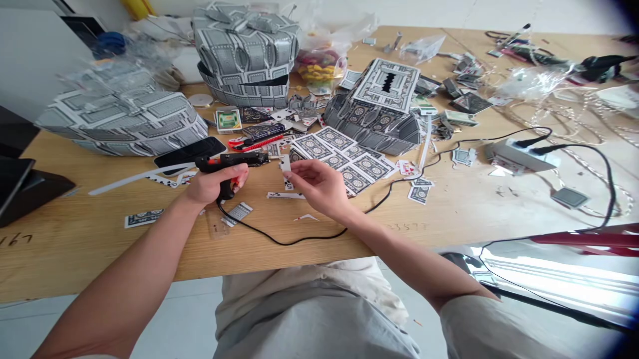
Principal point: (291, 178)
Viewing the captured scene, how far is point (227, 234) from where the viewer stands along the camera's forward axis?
0.954 ft

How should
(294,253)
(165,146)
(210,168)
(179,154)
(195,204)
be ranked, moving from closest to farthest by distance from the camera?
1. (210,168)
2. (195,204)
3. (294,253)
4. (165,146)
5. (179,154)

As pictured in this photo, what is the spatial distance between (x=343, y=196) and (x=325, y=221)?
4.20 inches

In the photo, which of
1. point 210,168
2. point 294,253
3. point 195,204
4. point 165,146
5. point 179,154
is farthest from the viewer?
point 179,154

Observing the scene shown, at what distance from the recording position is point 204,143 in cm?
40.5

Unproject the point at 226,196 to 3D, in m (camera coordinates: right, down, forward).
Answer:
(-0.114, 0.041, 0.273)

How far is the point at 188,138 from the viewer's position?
354 millimetres

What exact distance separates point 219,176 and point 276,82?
477mm

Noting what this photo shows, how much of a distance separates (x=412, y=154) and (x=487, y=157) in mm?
216

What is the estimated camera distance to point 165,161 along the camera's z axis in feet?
1.221

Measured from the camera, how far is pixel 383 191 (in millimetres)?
352

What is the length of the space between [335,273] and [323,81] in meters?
0.699

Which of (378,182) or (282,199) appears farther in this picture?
(378,182)

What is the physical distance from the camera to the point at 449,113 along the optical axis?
479 millimetres

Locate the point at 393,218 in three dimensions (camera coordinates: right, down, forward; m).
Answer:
(0.215, 0.111, 0.331)

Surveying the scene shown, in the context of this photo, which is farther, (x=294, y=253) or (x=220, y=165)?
(x=294, y=253)

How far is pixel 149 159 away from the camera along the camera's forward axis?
355 mm

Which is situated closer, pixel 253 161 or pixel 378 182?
pixel 253 161

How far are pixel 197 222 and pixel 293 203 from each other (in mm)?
191

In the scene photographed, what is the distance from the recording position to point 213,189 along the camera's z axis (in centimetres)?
23.1

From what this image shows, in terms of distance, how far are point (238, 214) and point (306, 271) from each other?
243mm

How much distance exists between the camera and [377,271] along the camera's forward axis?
413mm

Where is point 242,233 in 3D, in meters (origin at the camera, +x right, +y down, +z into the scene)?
(-0.093, 0.137, 0.296)
